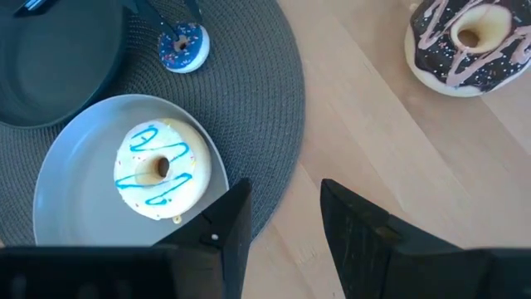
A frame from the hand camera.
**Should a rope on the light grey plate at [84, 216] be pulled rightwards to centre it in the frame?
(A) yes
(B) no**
(A) yes

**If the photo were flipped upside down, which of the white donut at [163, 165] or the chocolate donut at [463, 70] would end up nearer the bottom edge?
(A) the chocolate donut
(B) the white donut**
(A) the chocolate donut

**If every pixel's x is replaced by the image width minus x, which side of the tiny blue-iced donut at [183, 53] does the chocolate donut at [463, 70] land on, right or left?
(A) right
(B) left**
(B) left

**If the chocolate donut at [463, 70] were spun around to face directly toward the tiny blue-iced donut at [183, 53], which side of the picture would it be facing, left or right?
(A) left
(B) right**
(A) left

